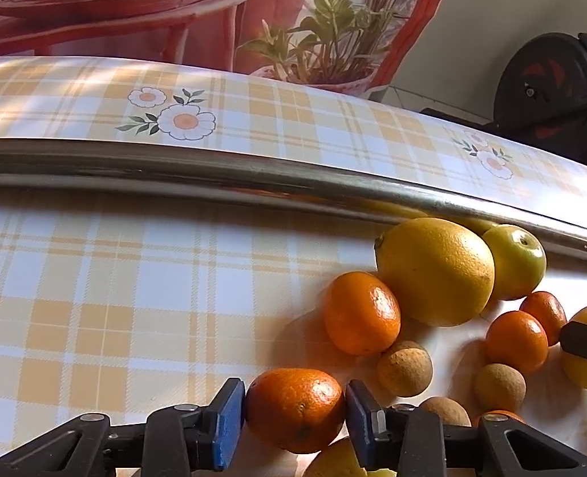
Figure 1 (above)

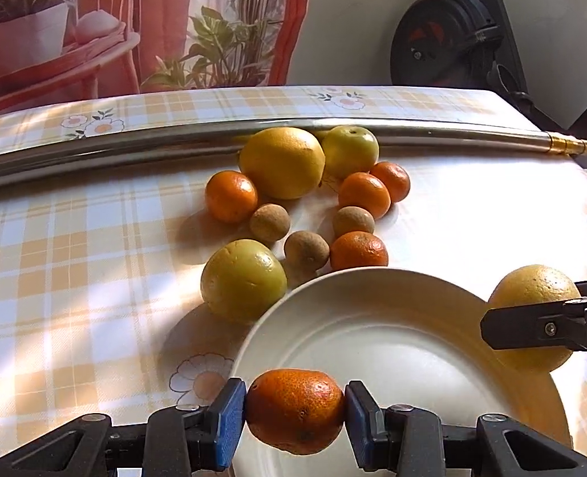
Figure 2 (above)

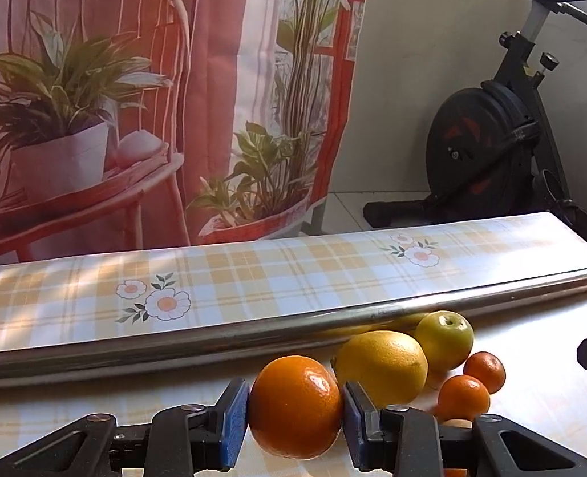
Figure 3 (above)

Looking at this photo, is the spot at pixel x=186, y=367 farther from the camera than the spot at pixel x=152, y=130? Nope
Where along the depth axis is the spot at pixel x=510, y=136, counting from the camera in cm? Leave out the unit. 107.1
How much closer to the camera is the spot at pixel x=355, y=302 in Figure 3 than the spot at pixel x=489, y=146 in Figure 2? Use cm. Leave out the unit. 7.5
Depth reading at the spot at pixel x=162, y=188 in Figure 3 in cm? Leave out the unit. 66.9
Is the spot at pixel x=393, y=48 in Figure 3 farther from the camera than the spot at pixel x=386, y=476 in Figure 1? Yep
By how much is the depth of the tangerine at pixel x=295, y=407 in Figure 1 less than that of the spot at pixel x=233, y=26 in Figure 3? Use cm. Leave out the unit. 50.2
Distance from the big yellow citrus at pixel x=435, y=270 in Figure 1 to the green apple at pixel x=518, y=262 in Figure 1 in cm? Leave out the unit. 7.6
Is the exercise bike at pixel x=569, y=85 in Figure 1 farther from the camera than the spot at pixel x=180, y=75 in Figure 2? Yep
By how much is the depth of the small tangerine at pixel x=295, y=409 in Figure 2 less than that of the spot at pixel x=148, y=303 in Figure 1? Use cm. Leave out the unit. 5.8
